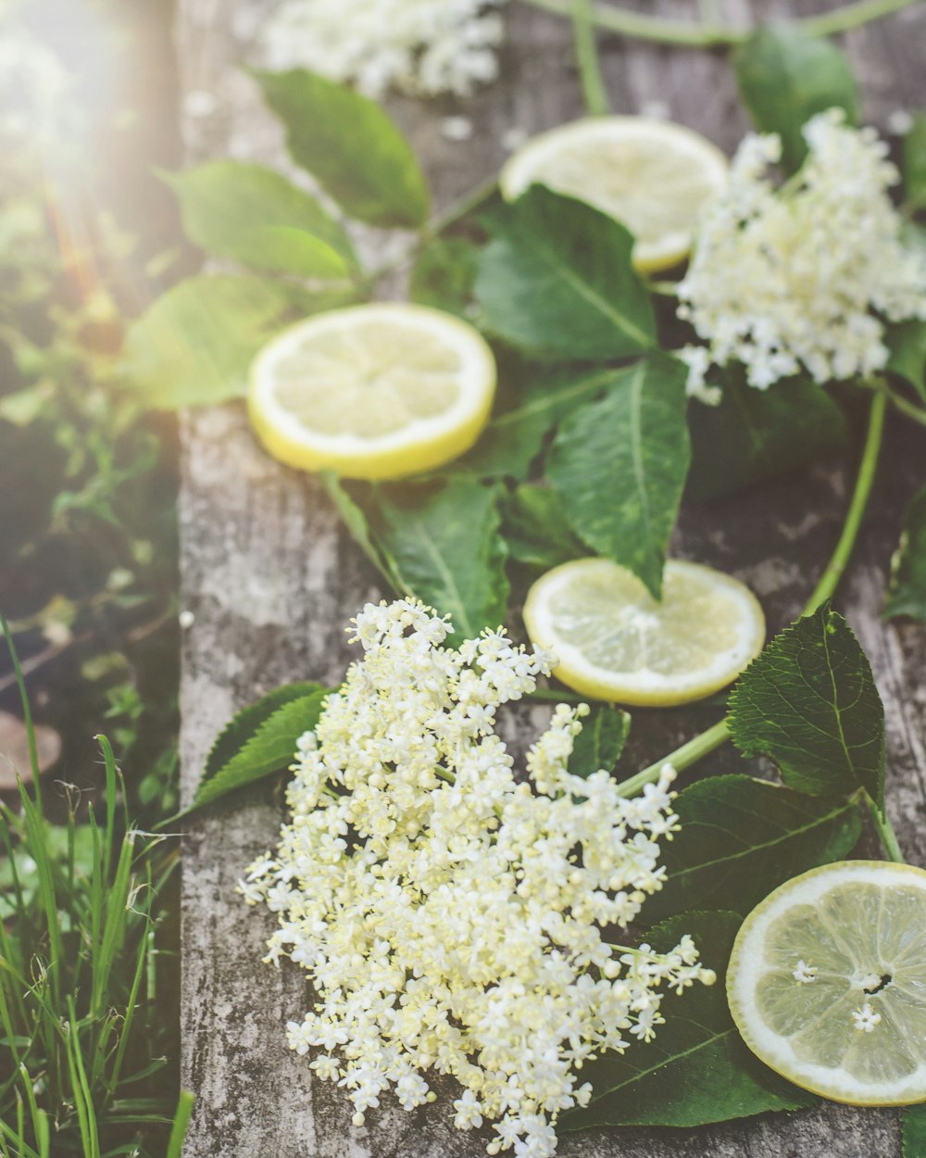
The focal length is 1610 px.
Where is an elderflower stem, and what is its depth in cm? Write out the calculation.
Location: (811, 603)
Endpoints: (631, 795), (884, 395)
Span in pixels = √((884 - 631)² + (795 - 395)²) = 473 px
True span ≈ 11.5 cm
Distance from the camera = focal length · true span / span in pixels = 1610 · 11.5 / 473 = 39.1 cm
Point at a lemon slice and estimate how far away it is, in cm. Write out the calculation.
Location: (373, 390)
Endpoints: (248, 402), (494, 379)
Span in pixels = √((494 - 248)² + (402 - 379)²) = 247 px
True span ≈ 6.1 cm
Distance from the camera = focal length · true span / span in pixels = 1610 · 6.1 / 247 = 39.8 cm
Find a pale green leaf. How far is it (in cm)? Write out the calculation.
Location: (626, 467)
Endpoints: (617, 561), (640, 362)
Span in pixels = √((640 - 617)² + (561 - 362)²) = 200 px
True span ≈ 4.7 cm
Distance from the camera = focal length · true span / span in pixels = 1610 · 4.7 / 200 = 37.8 cm
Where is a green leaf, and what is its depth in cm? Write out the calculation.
Location: (686, 1052)
Endpoints: (649, 1125), (737, 916)
Span in pixels = √((737 - 649)² + (1125 - 916)²) = 227 px
True span ≈ 4.5 cm
Distance from the camera = focal length · true span / span in pixels = 1610 · 4.5 / 227 = 31.9 cm
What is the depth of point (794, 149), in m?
0.43
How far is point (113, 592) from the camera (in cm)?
43.5
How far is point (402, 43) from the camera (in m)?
0.50
